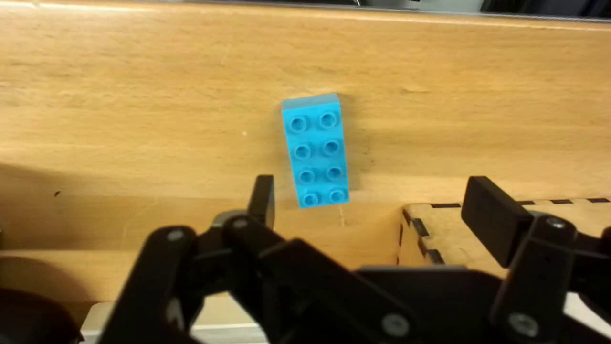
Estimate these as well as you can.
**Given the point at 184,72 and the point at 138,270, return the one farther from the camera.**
the point at 184,72

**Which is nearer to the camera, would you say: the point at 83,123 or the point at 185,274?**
the point at 185,274

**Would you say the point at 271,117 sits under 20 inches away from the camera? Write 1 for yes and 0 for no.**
1

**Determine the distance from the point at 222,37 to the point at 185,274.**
6.4 inches

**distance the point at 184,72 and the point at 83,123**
3.1 inches

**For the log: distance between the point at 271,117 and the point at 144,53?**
3.4 inches

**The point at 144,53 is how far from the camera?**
8.6 inches

